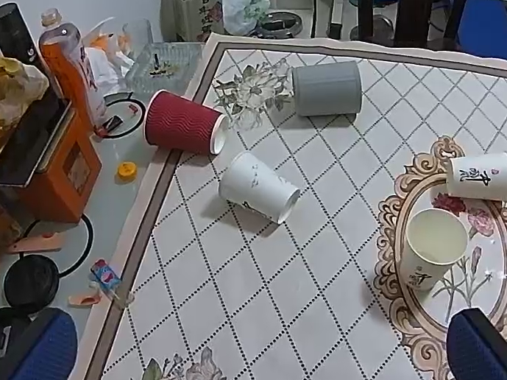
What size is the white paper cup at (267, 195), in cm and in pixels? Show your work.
True size ≈ 9.7 cm
Endpoints: (227, 168), (290, 211)
Apparent size = √((290 - 227)² + (211 - 168)²) = 76 px
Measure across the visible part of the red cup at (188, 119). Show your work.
True size ≈ 7.5 cm
Endpoints: (177, 149), (195, 102)
Apparent size = √((195 - 177)² + (149 - 102)²) = 50 px
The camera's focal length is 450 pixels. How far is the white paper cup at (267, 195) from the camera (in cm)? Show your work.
Depth = focal length · true size / apparent size = 450 · 9.7 / 76 = 57.4 cm
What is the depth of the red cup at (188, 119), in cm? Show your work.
Depth = focal length · true size / apparent size = 450 · 7.5 / 50 = 67.5 cm
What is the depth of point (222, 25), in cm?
131.2
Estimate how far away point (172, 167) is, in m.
0.681
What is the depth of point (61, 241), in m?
0.611
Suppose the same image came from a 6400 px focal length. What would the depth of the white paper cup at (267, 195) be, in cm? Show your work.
Depth = focal length · true size / apparent size = 6400 · 9.7 / 76 = 816.8 cm
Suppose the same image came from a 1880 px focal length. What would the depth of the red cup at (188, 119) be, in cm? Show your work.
Depth = focal length · true size / apparent size = 1880 · 7.5 / 50 = 282.0 cm
